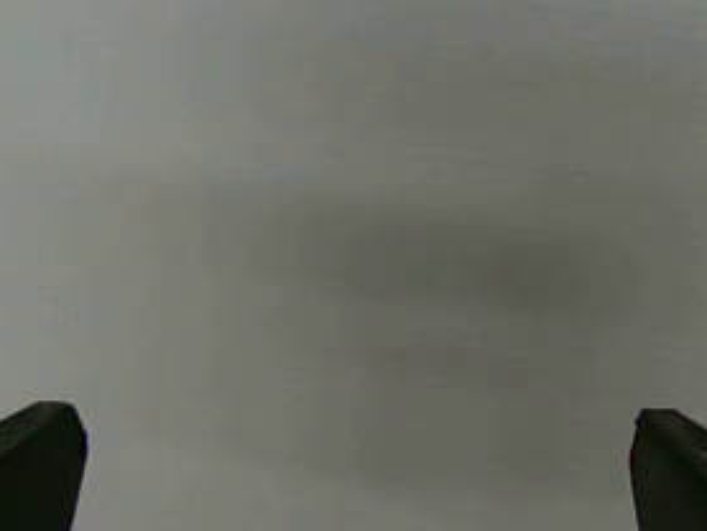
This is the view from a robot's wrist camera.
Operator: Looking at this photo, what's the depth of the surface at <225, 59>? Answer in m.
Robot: 0.264 m or so.
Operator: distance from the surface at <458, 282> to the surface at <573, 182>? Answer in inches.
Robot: Estimated: 1.6 in.
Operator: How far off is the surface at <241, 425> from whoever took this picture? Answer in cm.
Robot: It's 31.0 cm away.
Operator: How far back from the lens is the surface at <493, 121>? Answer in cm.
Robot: Roughly 24.9 cm from the viewpoint.
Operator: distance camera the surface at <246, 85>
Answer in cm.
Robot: 26.5 cm, roughly.
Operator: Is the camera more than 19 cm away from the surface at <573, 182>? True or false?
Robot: True.
